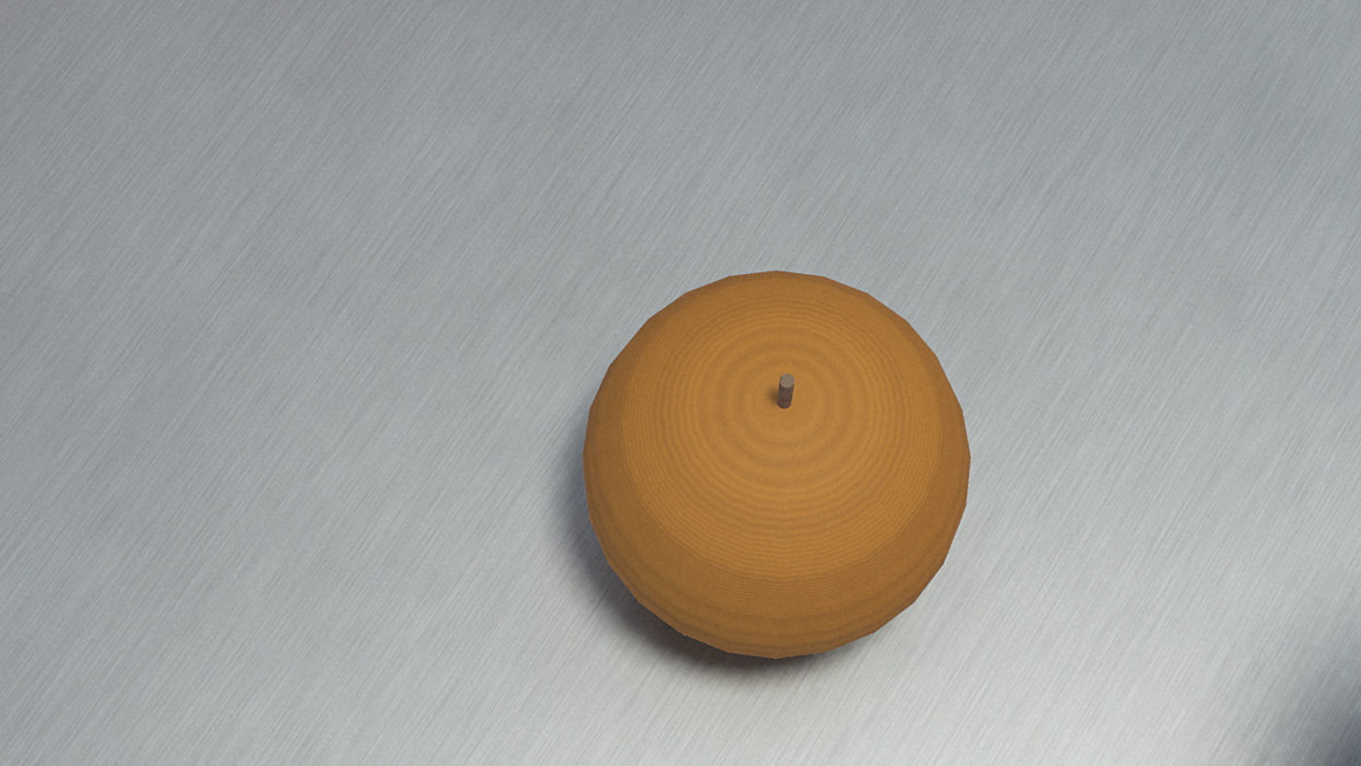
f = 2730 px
> Pixel <716, 265> is how far from the camera? Use mm. A rough figure will do. Just the number.
541
> Pixel <732, 322> is how far from the camera? Use mm. A rough figure will do. Just the number.
472
> Give the depth of pixel <921, 375> relative to the camera. Use mm. A rough figure will do. Just the number.
475
> Where along the depth axis is pixel <543, 162>, counting from the camera? Use mm. A rough figure will do. Just the number.
549
